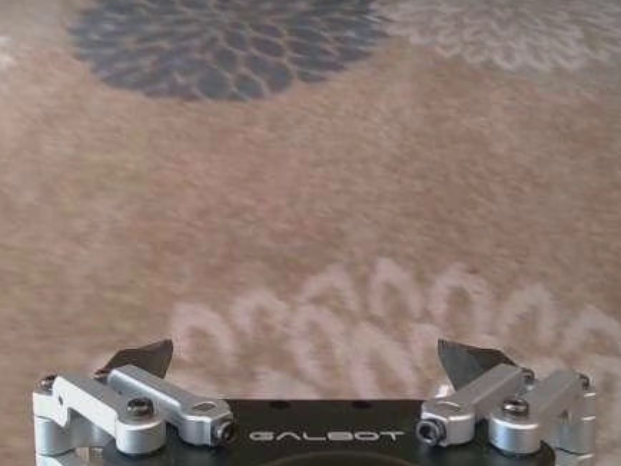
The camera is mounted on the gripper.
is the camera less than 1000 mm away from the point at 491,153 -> Yes
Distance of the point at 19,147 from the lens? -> 48.1 cm
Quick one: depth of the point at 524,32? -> 63.4 cm
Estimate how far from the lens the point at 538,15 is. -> 66.4 cm
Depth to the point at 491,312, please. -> 36.5 cm
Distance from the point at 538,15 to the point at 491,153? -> 28.8 cm
